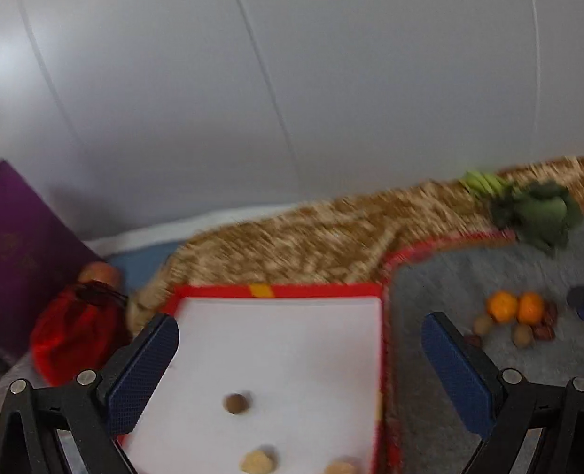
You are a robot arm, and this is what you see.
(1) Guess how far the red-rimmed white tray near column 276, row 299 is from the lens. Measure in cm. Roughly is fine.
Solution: ~33 cm
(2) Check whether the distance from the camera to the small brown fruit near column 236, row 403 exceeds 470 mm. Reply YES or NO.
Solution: NO
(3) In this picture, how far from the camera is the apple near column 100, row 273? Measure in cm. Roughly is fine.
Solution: ~41 cm
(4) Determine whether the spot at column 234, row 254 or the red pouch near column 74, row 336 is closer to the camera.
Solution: The red pouch near column 74, row 336
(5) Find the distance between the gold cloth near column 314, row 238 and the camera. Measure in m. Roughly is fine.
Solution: ~0.39 m
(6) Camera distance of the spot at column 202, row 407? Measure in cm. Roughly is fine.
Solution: ~25 cm
